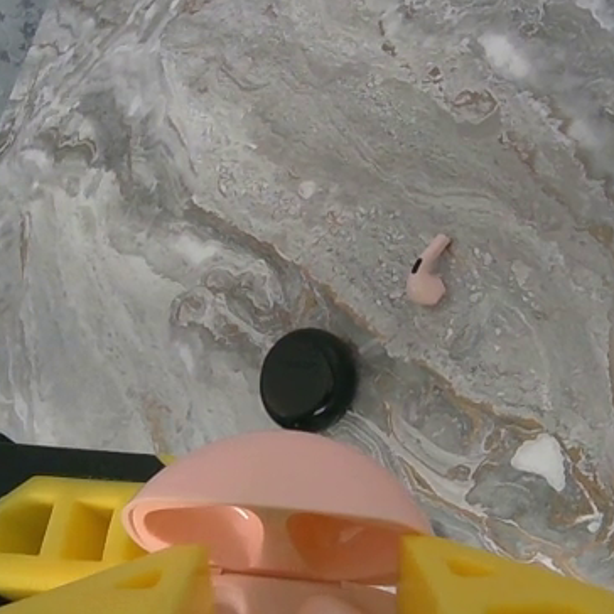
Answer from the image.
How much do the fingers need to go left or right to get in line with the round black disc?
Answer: 0.5 cm right
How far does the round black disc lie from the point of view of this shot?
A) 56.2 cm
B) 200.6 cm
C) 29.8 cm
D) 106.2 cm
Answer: C
